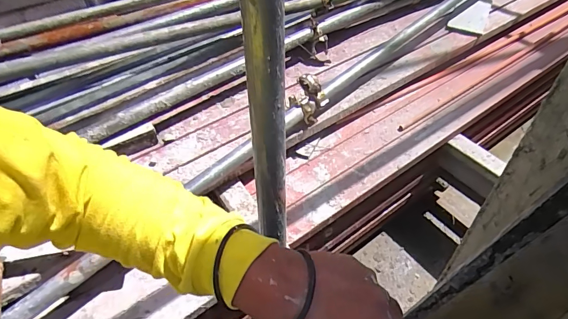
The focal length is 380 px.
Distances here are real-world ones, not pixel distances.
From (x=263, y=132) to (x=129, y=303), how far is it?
2.359 feet

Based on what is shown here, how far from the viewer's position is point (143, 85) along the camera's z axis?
127.5 cm

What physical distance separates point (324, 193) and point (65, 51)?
0.898 metres

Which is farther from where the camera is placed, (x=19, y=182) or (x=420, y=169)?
(x=420, y=169)

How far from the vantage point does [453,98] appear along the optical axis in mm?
1440

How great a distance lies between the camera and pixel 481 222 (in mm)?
636

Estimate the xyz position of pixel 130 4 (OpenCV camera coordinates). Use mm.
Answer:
(-640, -656, 1650)

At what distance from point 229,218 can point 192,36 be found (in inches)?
43.95

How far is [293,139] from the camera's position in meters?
1.252

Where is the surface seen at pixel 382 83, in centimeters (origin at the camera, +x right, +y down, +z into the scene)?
(36.3, -27.9, 137.4)

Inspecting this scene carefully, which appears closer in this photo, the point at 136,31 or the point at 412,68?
the point at 136,31

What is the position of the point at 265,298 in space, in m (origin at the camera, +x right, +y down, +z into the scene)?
(-0.013, 0.104, 0.292)

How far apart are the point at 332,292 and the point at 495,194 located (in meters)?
0.423

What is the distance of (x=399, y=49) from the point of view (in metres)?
1.469

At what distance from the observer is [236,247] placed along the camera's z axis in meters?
0.309

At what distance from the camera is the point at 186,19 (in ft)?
4.298

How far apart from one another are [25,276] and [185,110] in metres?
0.681

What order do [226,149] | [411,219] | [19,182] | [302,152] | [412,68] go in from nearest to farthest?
[19,182], [226,149], [302,152], [412,68], [411,219]

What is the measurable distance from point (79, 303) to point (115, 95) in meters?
0.606

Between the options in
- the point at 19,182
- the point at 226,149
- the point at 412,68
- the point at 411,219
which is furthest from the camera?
the point at 411,219

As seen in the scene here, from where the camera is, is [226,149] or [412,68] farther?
[412,68]

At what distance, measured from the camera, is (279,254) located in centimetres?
31.5

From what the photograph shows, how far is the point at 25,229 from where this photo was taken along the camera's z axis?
0.962ft
